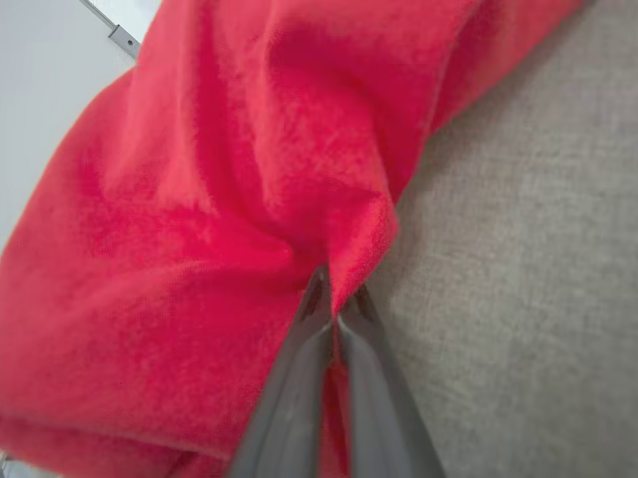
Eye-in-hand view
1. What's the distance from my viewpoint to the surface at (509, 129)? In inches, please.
3.3
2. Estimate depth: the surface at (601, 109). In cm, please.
6.9
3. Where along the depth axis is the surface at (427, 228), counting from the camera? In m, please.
0.093
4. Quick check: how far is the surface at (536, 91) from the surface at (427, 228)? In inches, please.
1.8
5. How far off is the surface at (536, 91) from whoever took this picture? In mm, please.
83
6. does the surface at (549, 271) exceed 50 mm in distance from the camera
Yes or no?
yes
